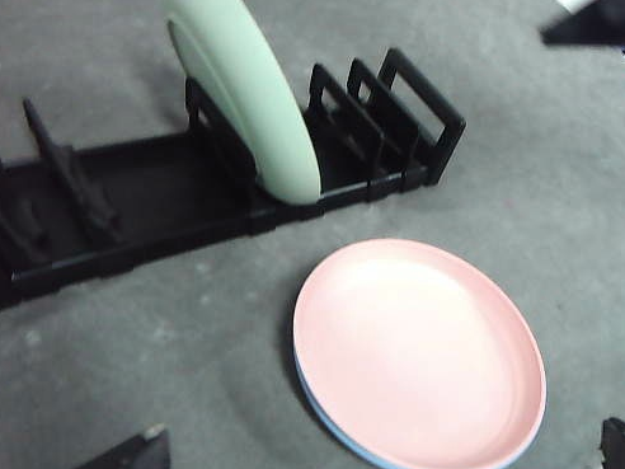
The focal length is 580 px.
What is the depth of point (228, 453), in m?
0.372
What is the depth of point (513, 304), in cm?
53.3
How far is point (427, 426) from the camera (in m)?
0.418
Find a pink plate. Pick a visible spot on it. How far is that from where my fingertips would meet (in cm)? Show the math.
Where the fingertips would meet: at (391, 439), depth ≈ 12.3 cm
Pink plate: at (418, 357), depth ≈ 45.4 cm
Forward = object depth − fingertip depth = 45.4 − 12.3 = 33.1 cm
Right of the fingertips ≈ 2.4 cm
Down from the fingertips ≈ 1.5 cm
Distance = √(forward² + right² + down²) = √(33.1² + 2.4² + 1.5²) = 33.2 cm
